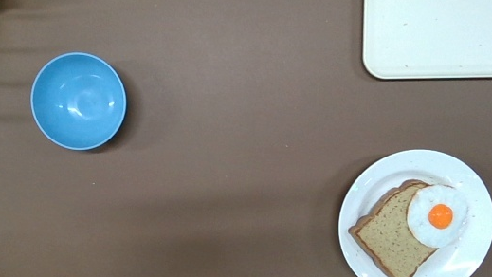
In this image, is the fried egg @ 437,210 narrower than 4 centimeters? No.
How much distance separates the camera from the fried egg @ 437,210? About 0.519 meters.
